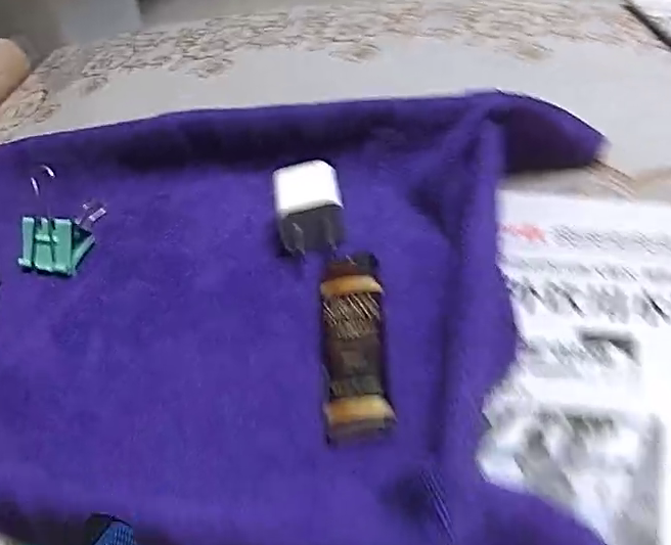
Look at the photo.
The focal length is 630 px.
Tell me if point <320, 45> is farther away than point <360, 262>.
yep
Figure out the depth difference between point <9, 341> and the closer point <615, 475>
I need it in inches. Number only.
3.9
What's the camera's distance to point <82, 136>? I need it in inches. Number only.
13.5
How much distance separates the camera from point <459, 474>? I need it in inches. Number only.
6.0
